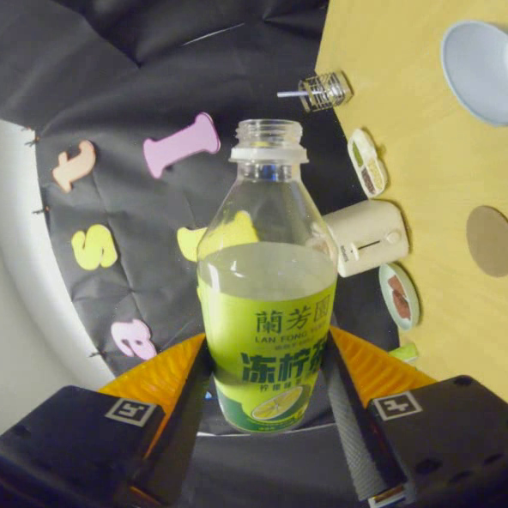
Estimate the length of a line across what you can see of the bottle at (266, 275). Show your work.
Physical size: about 5.7 cm
Endpoints: (198, 275), (335, 275)
Size in the image = 335 - 198 = 137 px
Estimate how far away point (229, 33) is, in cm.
75.1
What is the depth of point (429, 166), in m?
0.414
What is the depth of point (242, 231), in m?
0.109
